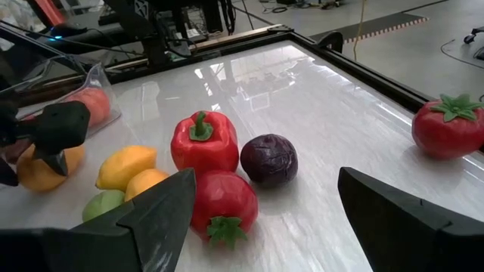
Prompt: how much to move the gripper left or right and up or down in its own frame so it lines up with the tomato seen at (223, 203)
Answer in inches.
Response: left 1.2 in / down 2.7 in

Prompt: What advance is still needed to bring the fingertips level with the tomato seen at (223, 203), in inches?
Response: 3.1 in

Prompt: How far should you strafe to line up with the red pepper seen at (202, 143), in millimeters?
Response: left 57 mm

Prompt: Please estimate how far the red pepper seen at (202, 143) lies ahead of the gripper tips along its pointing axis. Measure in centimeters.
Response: 14.6 cm

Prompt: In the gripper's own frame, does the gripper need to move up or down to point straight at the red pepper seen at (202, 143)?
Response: down

